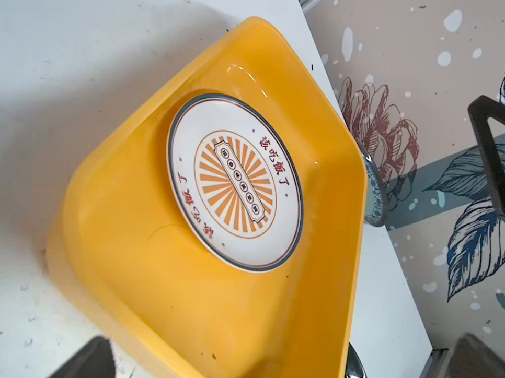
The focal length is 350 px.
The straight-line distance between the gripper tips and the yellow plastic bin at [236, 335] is 238 millimetres.
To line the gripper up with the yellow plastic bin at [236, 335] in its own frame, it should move 39 millimetres to the left and 185 millimetres down.
